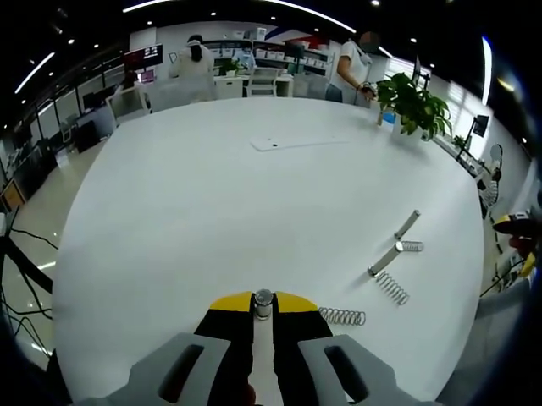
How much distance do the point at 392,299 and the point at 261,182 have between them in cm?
26.2

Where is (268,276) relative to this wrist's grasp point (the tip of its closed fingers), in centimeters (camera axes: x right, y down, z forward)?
(-0.2, 1.0, 6.6)

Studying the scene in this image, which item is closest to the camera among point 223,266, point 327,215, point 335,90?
point 223,266

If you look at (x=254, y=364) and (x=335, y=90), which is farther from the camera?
(x=335, y=90)

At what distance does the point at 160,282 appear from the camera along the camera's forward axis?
0.160 metres

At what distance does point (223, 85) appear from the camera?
2129mm

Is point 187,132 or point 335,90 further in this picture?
point 335,90

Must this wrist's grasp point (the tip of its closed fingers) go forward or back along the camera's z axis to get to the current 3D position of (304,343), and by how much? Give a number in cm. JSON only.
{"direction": "back", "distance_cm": 6.1}

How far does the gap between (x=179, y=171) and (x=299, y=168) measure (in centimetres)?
22.6

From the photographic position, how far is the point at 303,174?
0.318m

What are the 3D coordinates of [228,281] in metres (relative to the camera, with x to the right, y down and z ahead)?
(-0.040, 0.073, 0.174)

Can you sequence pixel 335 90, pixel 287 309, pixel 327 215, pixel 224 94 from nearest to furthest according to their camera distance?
1. pixel 287 309
2. pixel 327 215
3. pixel 335 90
4. pixel 224 94

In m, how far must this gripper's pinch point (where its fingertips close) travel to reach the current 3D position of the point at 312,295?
0.075

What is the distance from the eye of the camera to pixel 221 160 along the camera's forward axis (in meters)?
0.334

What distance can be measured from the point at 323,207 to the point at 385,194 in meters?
0.164

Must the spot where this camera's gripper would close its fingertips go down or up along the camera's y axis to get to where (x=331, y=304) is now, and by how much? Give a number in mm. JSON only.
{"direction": "down", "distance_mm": 39}

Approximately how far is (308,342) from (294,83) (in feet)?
10.153

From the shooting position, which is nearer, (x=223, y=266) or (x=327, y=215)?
(x=223, y=266)

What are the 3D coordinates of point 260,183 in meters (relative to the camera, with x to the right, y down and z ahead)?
(-0.010, -0.044, 0.288)

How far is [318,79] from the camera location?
8.097ft

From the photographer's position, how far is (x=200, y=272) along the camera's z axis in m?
0.176

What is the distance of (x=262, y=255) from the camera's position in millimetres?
199

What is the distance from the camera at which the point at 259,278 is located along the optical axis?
7.03 inches

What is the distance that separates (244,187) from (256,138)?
0.197m

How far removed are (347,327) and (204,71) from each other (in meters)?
2.558

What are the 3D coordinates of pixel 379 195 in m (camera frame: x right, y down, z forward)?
(0.220, -0.030, 0.298)

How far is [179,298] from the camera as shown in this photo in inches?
6.01
